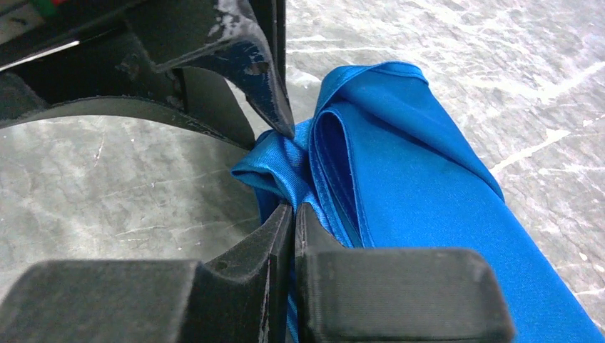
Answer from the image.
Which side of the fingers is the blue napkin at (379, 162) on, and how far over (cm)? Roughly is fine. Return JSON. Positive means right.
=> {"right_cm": 5}
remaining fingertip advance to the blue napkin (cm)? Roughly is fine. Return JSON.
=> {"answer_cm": 3}
